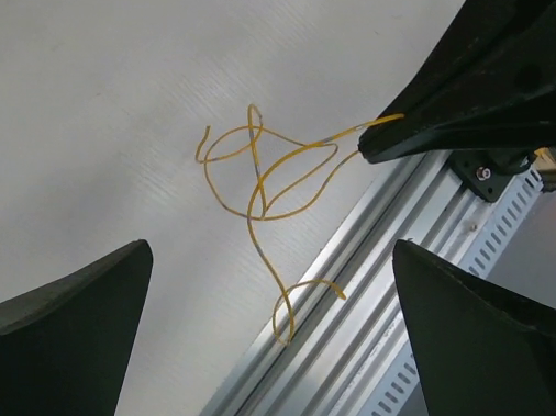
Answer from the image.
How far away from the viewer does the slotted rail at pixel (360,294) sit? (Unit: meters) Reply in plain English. The estimated depth of the slotted rail at pixel (360,294) from the camera is 0.407 meters.
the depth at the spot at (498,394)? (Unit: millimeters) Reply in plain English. Along the camera's viewing axis, the spot at (498,394) is 80 millimeters out.
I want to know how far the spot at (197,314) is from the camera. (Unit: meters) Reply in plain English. The depth of the spot at (197,314) is 0.357 meters.
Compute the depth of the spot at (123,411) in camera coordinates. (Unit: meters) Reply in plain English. Seen from the camera, the spot at (123,411) lies at a depth of 0.340 meters.
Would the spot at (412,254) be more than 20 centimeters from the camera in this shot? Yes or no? No.
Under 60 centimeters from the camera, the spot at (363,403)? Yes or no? Yes.
